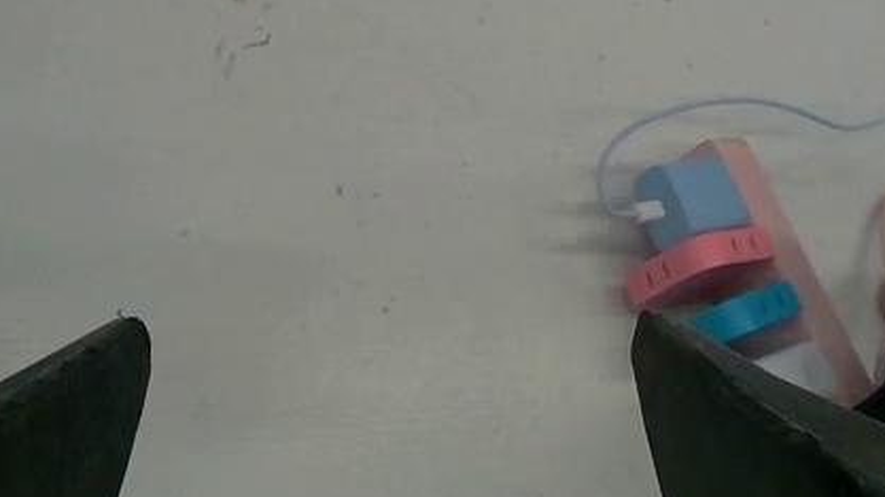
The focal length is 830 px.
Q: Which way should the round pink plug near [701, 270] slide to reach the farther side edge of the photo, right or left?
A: left
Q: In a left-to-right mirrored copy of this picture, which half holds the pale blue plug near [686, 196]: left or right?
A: left
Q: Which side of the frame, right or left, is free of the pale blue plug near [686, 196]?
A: left
